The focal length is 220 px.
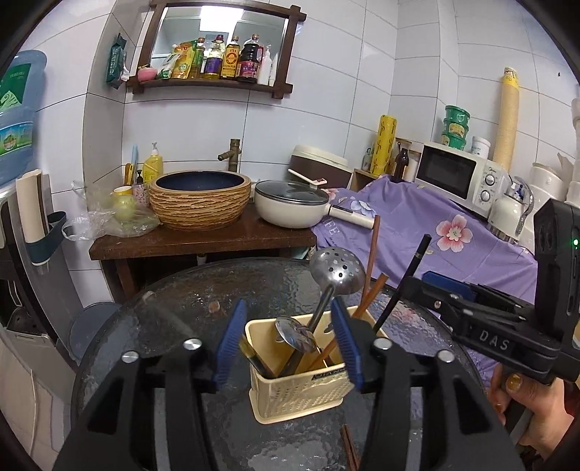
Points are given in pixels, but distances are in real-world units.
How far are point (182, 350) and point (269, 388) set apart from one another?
125 millimetres

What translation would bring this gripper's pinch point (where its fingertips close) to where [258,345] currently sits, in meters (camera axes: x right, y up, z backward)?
(-0.033, -0.072, -0.088)

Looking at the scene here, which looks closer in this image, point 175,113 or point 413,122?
point 175,113

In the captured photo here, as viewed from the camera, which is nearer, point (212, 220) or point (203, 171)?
point (212, 220)

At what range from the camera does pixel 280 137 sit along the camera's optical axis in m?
1.035

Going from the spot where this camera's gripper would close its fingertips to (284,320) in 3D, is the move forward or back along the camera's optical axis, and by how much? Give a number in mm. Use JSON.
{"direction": "forward", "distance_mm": 75}

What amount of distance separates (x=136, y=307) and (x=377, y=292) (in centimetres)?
44.5

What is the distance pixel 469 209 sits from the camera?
0.735 metres

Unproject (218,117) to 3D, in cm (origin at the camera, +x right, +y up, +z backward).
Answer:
(-32.7, 59.1, -87.0)

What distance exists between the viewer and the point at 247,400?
0.865ft

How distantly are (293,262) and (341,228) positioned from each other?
0.297 meters

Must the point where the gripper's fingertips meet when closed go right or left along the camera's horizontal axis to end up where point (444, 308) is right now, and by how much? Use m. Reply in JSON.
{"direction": "right", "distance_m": 0.109}

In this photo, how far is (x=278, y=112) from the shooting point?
0.966 m

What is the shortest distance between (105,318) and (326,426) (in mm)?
804

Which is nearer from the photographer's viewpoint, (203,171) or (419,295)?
(419,295)

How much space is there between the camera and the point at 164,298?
414mm

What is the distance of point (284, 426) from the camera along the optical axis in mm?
233

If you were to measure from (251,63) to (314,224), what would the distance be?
2.416ft

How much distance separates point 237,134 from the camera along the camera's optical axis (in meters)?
0.947

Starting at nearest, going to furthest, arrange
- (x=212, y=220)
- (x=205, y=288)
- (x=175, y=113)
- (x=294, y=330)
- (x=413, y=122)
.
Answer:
(x=294, y=330) → (x=205, y=288) → (x=212, y=220) → (x=175, y=113) → (x=413, y=122)

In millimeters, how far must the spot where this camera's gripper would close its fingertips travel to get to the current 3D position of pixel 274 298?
362

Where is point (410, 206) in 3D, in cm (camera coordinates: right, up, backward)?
(56.7, 17.9, -92.2)

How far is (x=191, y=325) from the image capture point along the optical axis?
372 mm

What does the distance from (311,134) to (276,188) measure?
1.644ft

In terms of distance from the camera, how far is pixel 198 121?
2.761 feet

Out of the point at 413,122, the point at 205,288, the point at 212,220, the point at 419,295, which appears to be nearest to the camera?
the point at 419,295

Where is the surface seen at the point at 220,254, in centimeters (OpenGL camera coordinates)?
(-23.4, -3.3, -73.5)
